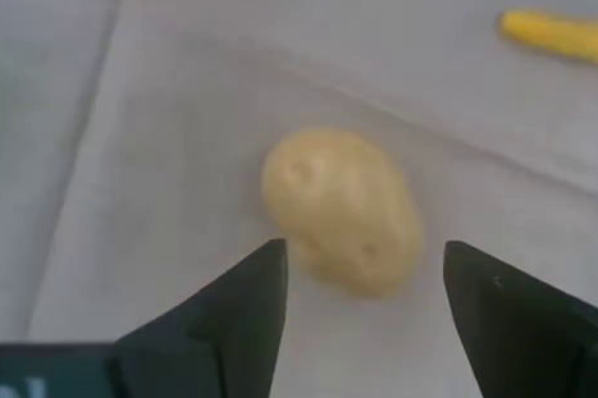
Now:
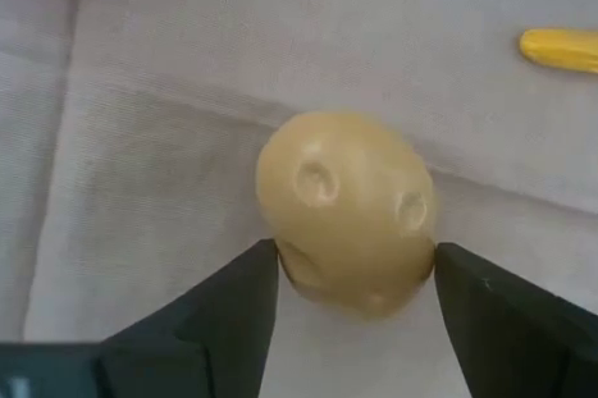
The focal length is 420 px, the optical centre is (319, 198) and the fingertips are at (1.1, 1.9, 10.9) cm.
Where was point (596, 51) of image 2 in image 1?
[566, 35]
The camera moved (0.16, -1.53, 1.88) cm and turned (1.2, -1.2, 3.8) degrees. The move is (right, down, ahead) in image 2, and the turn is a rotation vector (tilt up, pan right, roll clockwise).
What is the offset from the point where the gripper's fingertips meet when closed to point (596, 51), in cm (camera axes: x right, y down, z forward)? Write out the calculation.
Match in image 1: (566, 35)
Lens distortion: small
Without the rotation = (566, 35) rotated by (-1.2, 1.2, -3.8) degrees = (565, 27)
Disparity in x = 565 - 596 = -31 px
Pixels from centre = 565 - 319 = 246 px
Depth = (focal length * move right - pixels from centre * move ahead) / disparity = (420 * 0.16 - 246 * 1.88) / (-31) = (67.2 - 462.48) / (-31) = -395.28 / (-31) = 12.8 cm
Right of the camera = (x - centre x) * depth / focal length = (596 - 319) * 12.8 / 420 = 8.4 cm
Down from the camera = (y - centre y) * depth / focal length = (51 - 198) * 12.8 / 420 = -4.5 cm
From the fingertips = (right, down, depth) - fingertips = (8.4, -4.5, 12.8) - (1.1, 1.9, 10.9) = (7.3, -6.4, 1.9) cm
If I closed now, would that point be between the fingertips? no
